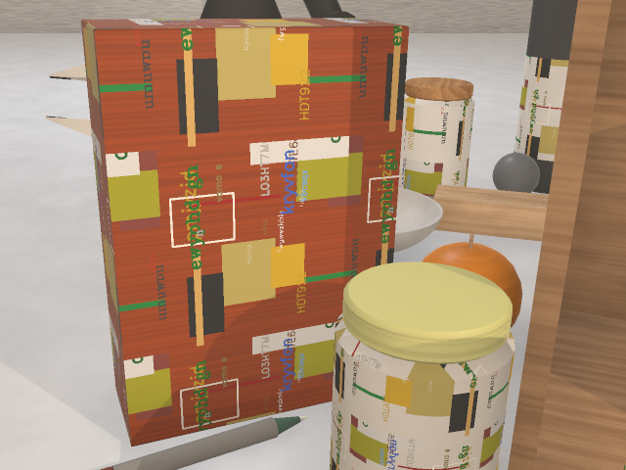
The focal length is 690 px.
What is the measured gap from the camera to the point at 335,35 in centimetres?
34.0

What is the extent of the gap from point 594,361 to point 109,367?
314 mm

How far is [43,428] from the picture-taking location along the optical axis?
0.390 meters

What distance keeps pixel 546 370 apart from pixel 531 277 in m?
0.297

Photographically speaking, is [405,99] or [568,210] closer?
[568,210]

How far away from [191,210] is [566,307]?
310 millimetres

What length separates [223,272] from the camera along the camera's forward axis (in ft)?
1.184

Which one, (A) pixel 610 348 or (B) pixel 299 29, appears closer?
(B) pixel 299 29

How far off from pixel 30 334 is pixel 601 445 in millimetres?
374

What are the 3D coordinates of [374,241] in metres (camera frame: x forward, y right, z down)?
(0.391, 0.034, 0.004)

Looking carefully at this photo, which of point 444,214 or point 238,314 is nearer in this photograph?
point 238,314

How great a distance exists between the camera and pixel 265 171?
35.1 cm

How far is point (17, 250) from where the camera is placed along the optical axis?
0.630m

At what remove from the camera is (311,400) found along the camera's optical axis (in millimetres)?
413

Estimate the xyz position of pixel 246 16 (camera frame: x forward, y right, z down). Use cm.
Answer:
(41.8, -4.0, -13.2)

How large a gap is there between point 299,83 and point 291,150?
0.033 m

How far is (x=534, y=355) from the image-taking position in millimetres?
313

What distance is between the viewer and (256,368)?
1.278ft

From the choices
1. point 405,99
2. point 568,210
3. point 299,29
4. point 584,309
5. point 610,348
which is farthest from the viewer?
point 405,99

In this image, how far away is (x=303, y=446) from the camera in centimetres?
37.9

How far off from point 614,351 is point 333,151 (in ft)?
0.805

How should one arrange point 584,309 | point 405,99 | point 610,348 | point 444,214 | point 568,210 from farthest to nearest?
point 405,99 > point 444,214 > point 584,309 > point 610,348 > point 568,210

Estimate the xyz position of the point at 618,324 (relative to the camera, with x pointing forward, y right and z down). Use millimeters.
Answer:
(495, 218, 64)
